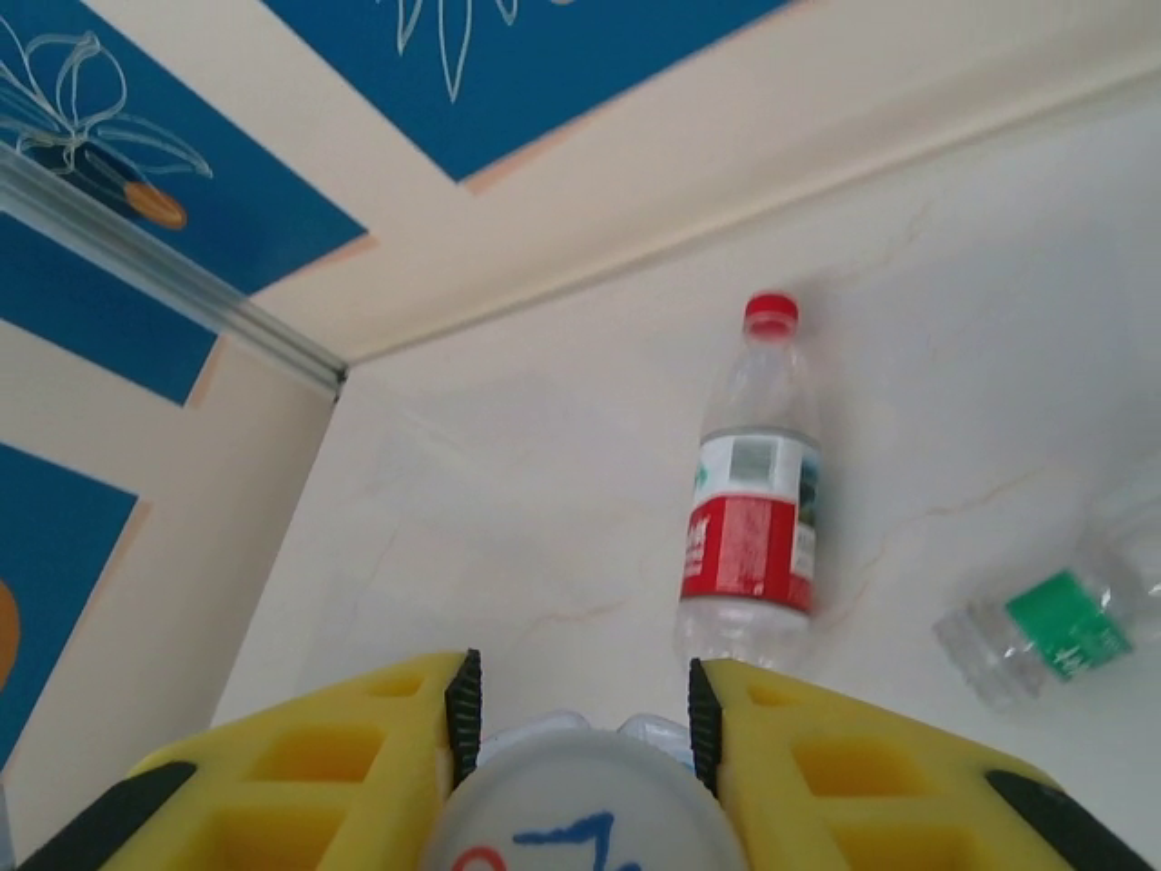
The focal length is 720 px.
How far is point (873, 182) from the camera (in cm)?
47.5
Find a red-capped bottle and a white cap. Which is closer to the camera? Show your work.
Red-capped bottle: at (748, 588), depth ≈ 33.5 cm
White cap: at (577, 799), depth ≈ 7.2 cm
Comparison: 7.2 < 33.5
Answer: white cap
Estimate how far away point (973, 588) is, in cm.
32.4
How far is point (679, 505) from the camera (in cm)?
45.2
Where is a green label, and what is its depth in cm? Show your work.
Location: (1058, 616)
Opposite edges: (1038, 649), (1097, 604)
Size in pixels = sqrt((1097 - 1038)^2 + (649 - 604)^2) = 74 px
Physical size ≈ 2.6 cm
Distance from the camera = focal length * physical size / size in pixels = 720 * 2.6 / 74 = 25.3 cm
